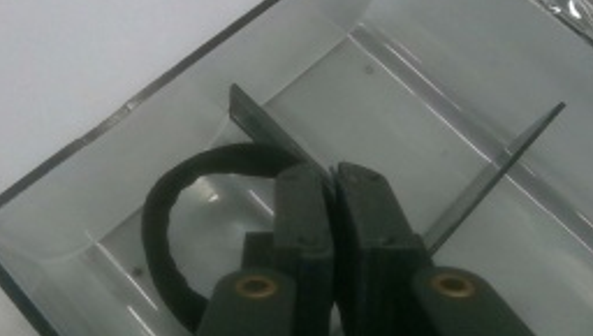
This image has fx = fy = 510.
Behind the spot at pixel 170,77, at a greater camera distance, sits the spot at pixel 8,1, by 2.2 in.
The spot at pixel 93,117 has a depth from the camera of 5.6 in.
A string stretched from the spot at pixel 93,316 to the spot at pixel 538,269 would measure 4.6 in.
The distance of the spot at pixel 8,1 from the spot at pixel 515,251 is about 6.6 in.
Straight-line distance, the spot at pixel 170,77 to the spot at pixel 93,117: 2.3 in.
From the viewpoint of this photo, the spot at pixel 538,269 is 5.4 in away.
